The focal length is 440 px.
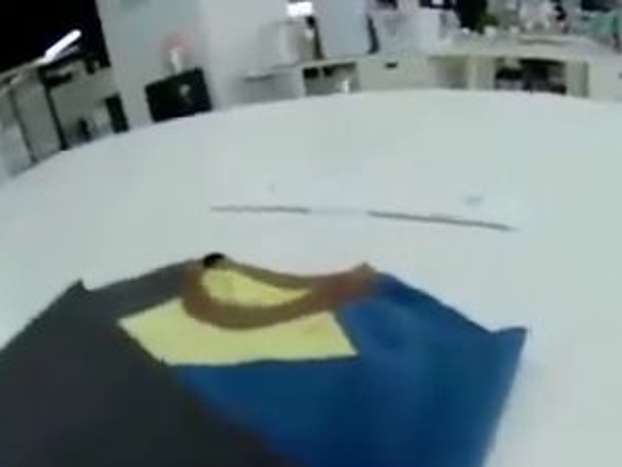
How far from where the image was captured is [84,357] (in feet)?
0.816

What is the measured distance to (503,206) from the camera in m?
0.327

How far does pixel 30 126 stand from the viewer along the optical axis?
5282 mm

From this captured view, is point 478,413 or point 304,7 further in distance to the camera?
point 304,7

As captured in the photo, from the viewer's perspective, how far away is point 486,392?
6.04 inches

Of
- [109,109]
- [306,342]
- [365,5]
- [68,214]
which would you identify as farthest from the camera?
[109,109]

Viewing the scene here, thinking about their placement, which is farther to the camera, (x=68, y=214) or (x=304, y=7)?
(x=304, y=7)

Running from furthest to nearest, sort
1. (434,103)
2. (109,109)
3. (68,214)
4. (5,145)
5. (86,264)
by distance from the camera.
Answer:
1. (5,145)
2. (109,109)
3. (434,103)
4. (68,214)
5. (86,264)

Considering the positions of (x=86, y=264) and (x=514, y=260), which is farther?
(x=86, y=264)

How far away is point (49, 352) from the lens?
261mm

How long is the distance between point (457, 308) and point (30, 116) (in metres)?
6.761

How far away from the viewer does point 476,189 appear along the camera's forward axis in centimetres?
36.4

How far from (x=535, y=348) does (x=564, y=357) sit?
0.60 inches

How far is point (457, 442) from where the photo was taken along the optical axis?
0.448 ft

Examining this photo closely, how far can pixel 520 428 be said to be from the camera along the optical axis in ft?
0.485

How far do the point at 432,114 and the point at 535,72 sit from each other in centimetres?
450.3

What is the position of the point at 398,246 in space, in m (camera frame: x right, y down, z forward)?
(0.060, 0.008, 0.300)

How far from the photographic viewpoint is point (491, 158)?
1.439 ft

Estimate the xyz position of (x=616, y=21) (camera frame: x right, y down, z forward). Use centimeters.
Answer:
(366.2, -292.7, 412.4)

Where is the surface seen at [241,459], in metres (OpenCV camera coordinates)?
(-0.029, 0.089, 0.158)

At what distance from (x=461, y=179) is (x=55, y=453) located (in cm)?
38.1

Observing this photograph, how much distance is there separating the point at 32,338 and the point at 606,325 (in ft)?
1.264

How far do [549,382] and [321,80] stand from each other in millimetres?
3211
